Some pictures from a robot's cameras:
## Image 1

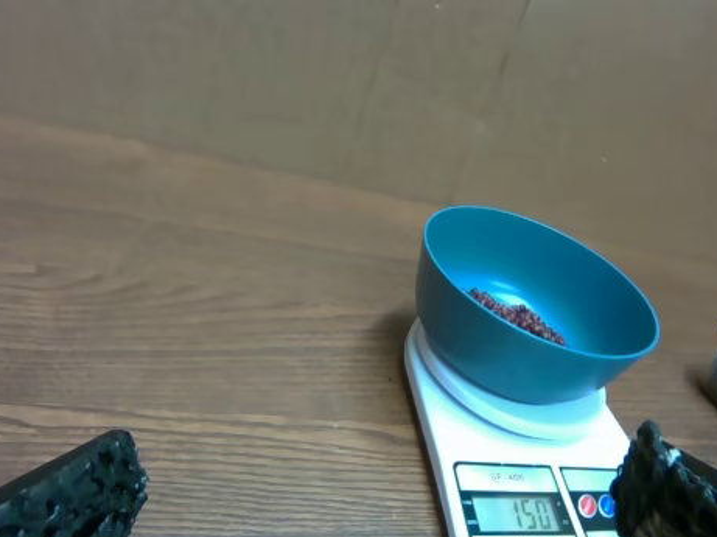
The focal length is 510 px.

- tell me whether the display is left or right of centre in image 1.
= right
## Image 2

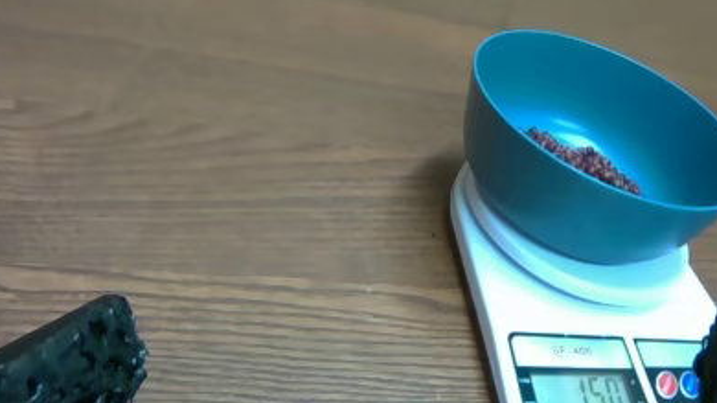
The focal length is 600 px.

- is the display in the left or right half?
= right
